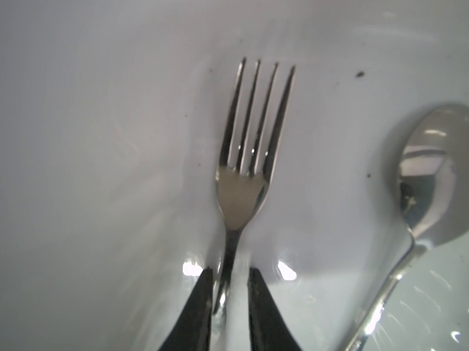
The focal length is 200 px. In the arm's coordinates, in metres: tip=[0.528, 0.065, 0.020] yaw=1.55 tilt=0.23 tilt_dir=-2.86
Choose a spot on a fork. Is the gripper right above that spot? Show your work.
Fork: at (243, 187)
Spot straight below the gripper: (227, 278)
Offset right in the image ~ 0.006 m
Offset up in the image ~ 0.044 m
Image right, in the arm's axes = (cos(yaw), sin(yaw)) = (cos(1.55), sin(1.55)) = (0.021, 1.000)
Image up, in the arm's axes = (-sin(yaw), cos(yaw)) = (-1.000, 0.021)
Move = offset right * image right + offset up * image up = 0.006 * (0.021, 1.000) + 0.044 * (-1.000, 0.021) = (-0.044, 0.007) m
Goal = tip + move = (0.528, 0.065) + (-0.044, 0.007) = (0.484, 0.072) m
Length of the move = sqrt((-0.044)**2 + 0.007**2) = 0.045 m
Lined up (within 0.02 m)? 0.045 >= 0.02, so no
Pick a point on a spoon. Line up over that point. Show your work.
Spoon: at (448, 170)
Spot straight below the gripper: (227, 278)
Offset right in the image ~ 0.082 m
Offset up in the image ~ 0.053 m
Image right, in the arm's axes = (cos(yaw), sin(yaw)) = (cos(1.55), sin(1.55)) = (0.021, 1.000)
Image up, in the arm's axes = (-sin(yaw), cos(yaw)) = (-1.000, 0.021)
Move = offset right * image right + offset up * image up = 0.082 * (0.021, 1.000) + 0.053 * (-1.000, 0.021) = (-0.051, 0.083) m
Goal = tip + move = (0.528, 0.065) + (-0.051, 0.083) = (0.477, 0.148) m
Length of the move = sqrt((-0.051)**2 + 0.083**2) = 0.097 m
Lined up before moving (within 0.02 m)? 0.097 >= 0.02, so no
